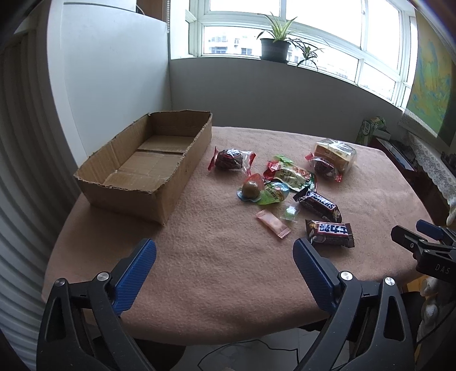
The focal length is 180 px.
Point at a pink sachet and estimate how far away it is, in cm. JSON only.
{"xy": [274, 227], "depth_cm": 21.3}
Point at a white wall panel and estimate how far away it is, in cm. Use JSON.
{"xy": [114, 86], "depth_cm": 31.6}
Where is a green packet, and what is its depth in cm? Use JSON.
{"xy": [293, 177], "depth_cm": 28.0}
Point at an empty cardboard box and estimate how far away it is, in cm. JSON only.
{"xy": [128, 200], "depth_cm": 17.9}
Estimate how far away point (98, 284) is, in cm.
5.6
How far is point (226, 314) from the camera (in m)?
0.14
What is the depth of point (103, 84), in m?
0.27
